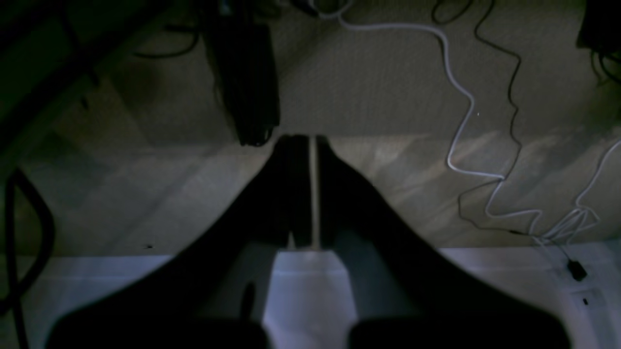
Question: Is the spot at pixel 456,128 out past 300 mm from the camera? Reply YES or NO.
Answer: YES

Question: Is the spot at pixel 561,22 out past 300 mm from the camera? Reply YES or NO.
Answer: YES

Question: Is the spot at pixel 340,25 out past 800 mm from the camera? Reply YES or NO.
Answer: NO

Question: Is the spot at pixel 440,207 out past 1300 mm from the camera? Reply YES or NO.
Answer: NO

